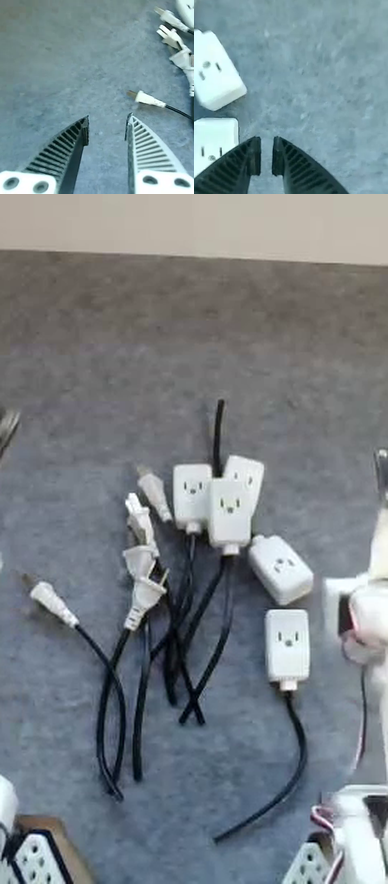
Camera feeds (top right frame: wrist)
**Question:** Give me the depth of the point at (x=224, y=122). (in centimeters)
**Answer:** Around 16.6 cm.

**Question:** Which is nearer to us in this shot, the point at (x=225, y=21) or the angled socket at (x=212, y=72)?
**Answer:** The angled socket at (x=212, y=72) is the nearer one.

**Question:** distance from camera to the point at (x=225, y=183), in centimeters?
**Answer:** It's about 8.9 cm away.

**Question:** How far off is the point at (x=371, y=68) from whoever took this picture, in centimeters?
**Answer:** 20.0 cm.

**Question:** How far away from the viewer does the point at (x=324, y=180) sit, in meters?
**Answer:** I'd say 0.093 m.

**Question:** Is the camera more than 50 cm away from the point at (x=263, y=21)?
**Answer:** no

